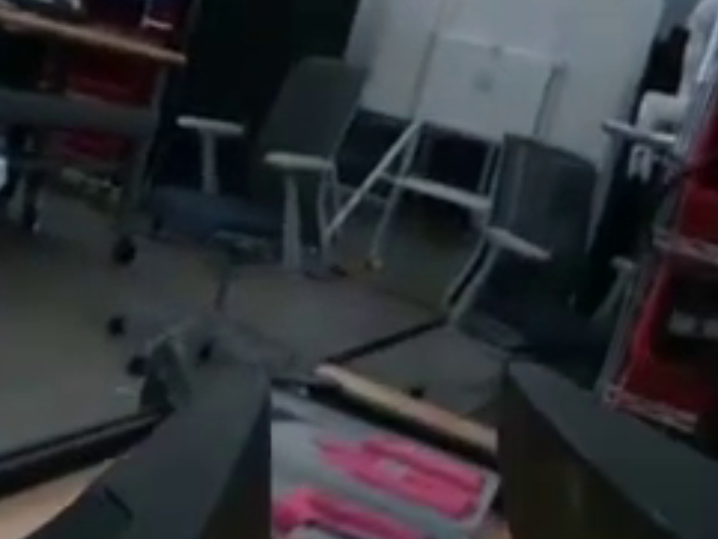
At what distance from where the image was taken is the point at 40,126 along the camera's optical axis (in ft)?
13.81

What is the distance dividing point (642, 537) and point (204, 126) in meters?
3.53

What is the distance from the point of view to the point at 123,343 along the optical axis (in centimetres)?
333.6

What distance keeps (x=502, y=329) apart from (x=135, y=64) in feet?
7.24

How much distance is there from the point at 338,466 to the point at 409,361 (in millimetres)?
3310

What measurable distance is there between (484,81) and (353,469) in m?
4.93

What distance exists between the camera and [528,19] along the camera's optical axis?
533.1 cm

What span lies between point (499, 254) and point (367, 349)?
0.87 meters

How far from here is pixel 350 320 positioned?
4.35 metres

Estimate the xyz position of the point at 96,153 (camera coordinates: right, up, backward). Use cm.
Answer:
(-128.8, 56.9, -464.9)

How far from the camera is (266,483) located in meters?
0.09

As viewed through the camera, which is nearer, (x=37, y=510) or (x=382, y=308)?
(x=37, y=510)

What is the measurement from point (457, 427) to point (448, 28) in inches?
189.89

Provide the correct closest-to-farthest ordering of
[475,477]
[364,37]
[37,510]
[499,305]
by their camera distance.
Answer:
[37,510] → [475,477] → [499,305] → [364,37]

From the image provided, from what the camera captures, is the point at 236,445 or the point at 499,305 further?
the point at 499,305

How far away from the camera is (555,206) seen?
3.41 metres

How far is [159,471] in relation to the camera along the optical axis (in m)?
0.08

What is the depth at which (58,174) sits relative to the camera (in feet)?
15.67

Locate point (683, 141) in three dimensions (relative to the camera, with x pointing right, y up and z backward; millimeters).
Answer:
(691, 275, -2100)

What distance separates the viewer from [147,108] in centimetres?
436.6

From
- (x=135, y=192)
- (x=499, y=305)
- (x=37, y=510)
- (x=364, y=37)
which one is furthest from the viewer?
(x=364, y=37)

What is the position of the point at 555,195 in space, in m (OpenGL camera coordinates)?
(0.686, 0.264, -3.441)

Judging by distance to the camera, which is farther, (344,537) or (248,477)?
(344,537)
